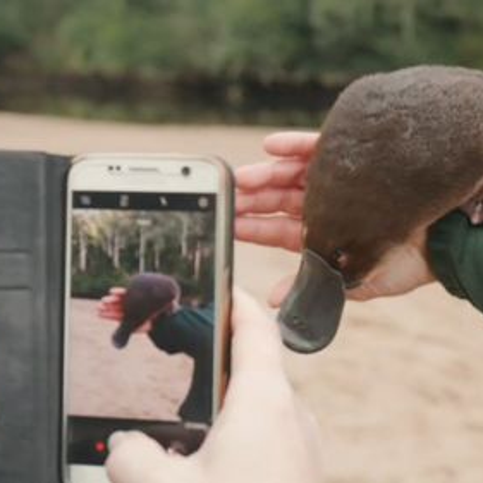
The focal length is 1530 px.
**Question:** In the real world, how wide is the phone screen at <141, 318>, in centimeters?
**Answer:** Close to 6 cm.

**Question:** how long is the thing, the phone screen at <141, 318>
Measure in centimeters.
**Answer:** About 12 cm.

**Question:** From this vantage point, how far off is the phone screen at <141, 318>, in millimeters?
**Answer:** Somewhere near 653 mm.

